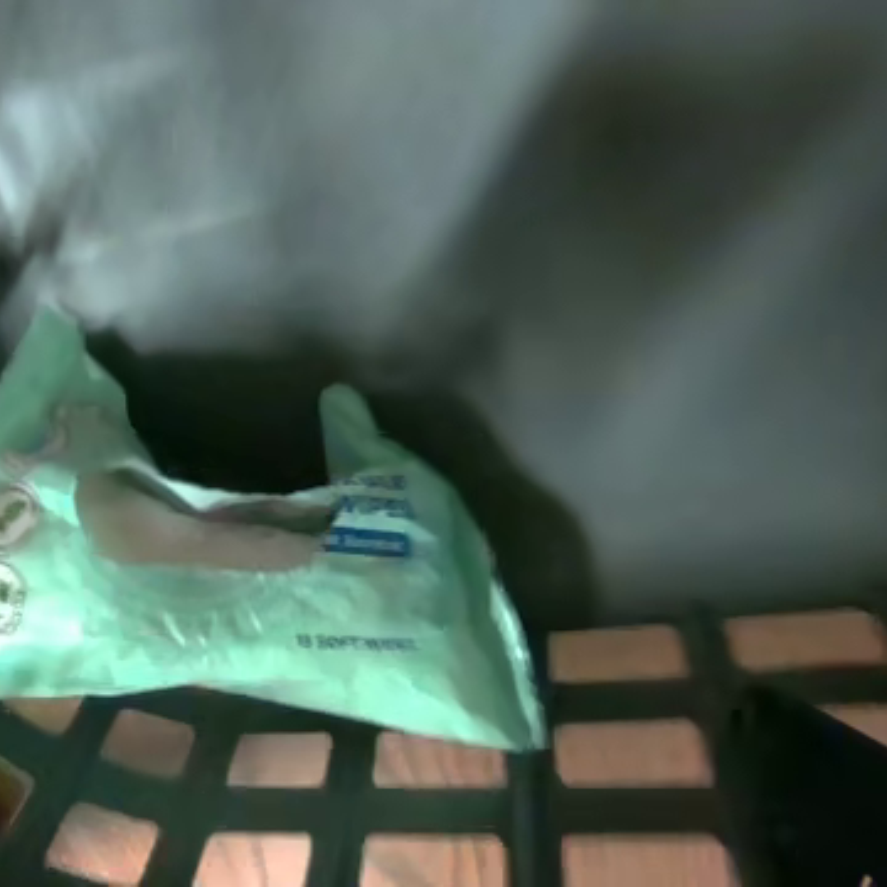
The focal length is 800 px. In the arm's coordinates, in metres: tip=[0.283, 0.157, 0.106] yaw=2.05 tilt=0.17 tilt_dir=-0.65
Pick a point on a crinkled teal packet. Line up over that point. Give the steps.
Crinkled teal packet: pixel (114, 580)
Where the gripper would land: (392, 400)
Error right in the image ≈ -0.045 m
Error up in the image ≈ -0.018 m
Image right, in the arm's axes = (cos(yaw), sin(yaw)) = (cos(2.05), sin(2.05)) = (-0.461, 0.887)
Image up, in the arm's axes = (-sin(yaw), cos(yaw)) = (-0.887, -0.461)
Move = error right × image right + error up × image up = -0.045 × (-0.461, 0.887) + (-0.018) × (-0.887, -0.461) = (0.037, -0.032) m
New position = tip + move = (0.283, 0.157) + (0.037, -0.032) = (0.320, 0.125) m
Length of the move = √(0.037² + (-0.032)²) = 0.049 m
Lined up before moving (within 0.02 m)? 0.049 ≥ 0.02, so no
